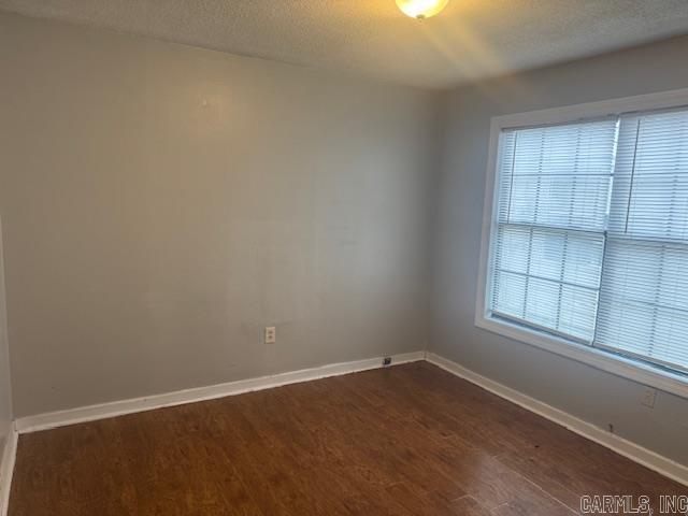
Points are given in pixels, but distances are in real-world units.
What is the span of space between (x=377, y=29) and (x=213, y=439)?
244 cm

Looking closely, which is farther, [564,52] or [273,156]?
[273,156]

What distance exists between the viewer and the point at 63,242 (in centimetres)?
259

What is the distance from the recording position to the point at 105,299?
8.98 feet

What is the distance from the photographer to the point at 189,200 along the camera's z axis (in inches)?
114

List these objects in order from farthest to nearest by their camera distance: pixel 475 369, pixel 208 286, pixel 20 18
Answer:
1. pixel 475 369
2. pixel 208 286
3. pixel 20 18

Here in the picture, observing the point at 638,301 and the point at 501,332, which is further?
the point at 501,332

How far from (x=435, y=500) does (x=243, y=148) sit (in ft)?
7.71

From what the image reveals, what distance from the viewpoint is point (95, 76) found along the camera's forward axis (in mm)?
2557

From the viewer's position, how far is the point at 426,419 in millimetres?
2936

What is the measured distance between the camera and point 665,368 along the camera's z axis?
2473mm

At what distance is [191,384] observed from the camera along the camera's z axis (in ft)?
10.0

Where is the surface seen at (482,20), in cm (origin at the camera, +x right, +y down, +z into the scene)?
(68, -116, 222)

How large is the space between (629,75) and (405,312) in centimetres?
230

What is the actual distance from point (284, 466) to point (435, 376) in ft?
5.46

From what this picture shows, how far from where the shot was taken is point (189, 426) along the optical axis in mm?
2732

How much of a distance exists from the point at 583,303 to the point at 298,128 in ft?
7.28

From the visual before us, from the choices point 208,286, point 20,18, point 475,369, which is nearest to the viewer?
point 20,18

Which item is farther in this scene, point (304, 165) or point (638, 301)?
point (304, 165)

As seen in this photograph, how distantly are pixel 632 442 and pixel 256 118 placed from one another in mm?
3034

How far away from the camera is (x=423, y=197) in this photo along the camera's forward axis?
3846 mm

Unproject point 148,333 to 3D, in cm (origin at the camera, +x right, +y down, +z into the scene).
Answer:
(-125, 48, 288)

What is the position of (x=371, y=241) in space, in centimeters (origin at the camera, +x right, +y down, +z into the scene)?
(22, -13, 364)
